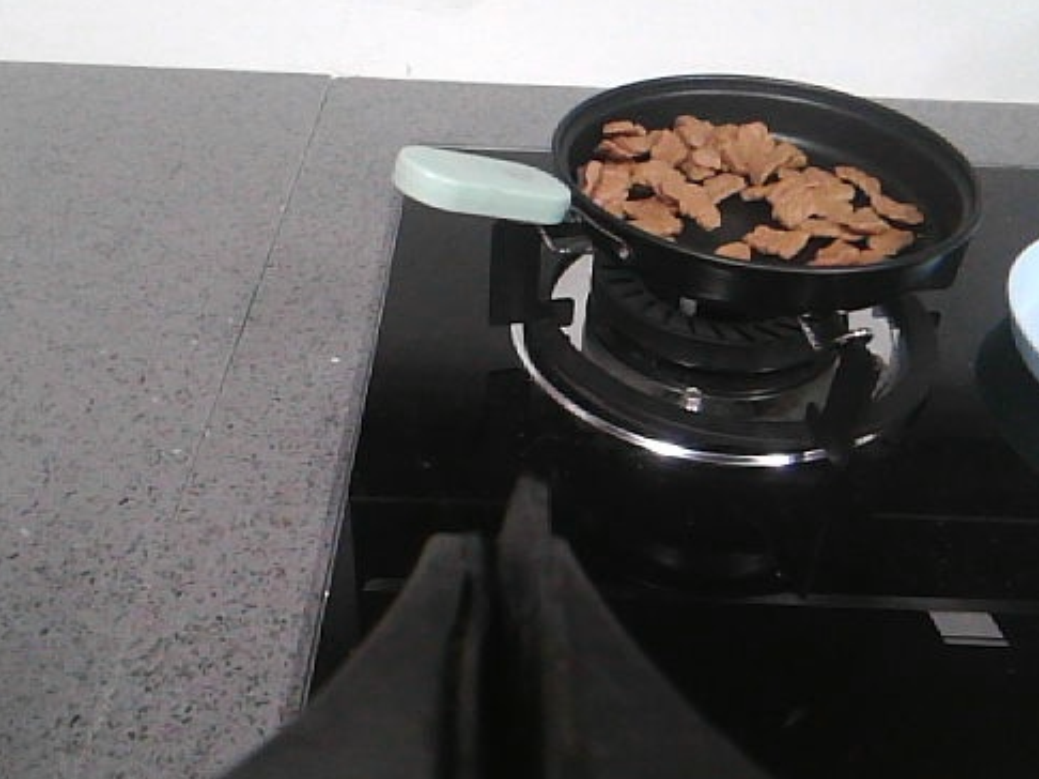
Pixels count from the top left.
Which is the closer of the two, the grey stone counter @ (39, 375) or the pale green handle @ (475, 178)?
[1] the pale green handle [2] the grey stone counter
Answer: 1
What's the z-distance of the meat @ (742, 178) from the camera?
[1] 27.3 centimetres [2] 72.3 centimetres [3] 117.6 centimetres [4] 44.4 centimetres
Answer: 4
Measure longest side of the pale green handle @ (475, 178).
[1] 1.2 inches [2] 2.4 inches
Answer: 2
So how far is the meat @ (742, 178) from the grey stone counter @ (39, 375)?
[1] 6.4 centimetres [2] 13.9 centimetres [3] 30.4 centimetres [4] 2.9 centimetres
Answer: 3
